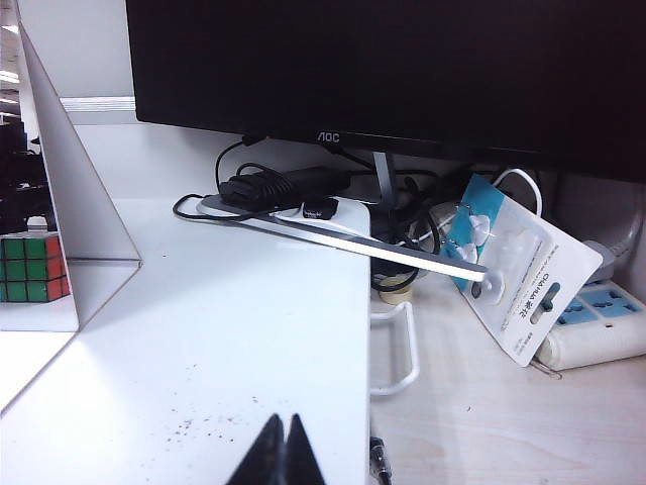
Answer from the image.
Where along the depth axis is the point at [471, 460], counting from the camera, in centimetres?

The camera is 28.5 centimetres from the point at [471, 460].

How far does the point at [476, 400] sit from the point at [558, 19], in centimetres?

approx 27.7 centimetres

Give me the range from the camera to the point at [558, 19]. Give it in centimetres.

The camera is 32.6 centimetres from the point at [558, 19].

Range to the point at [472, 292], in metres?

Estimated at 0.430 metres.

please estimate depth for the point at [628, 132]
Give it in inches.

Roughly 13.1 inches.

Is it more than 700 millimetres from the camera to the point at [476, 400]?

no

